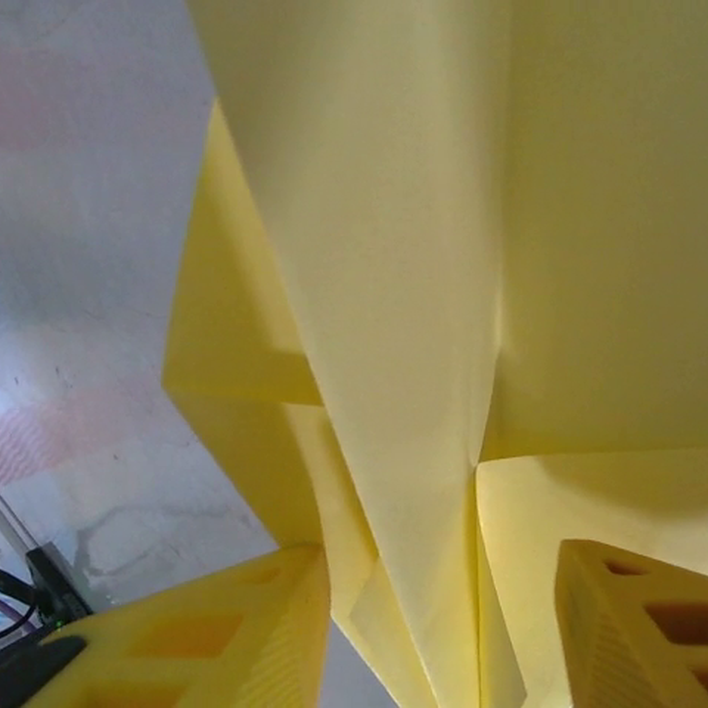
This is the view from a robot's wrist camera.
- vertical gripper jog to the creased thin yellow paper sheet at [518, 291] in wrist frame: up 0.04 metres
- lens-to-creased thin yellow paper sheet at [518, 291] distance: 0.09 metres
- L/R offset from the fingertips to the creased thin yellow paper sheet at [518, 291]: right 0.01 metres
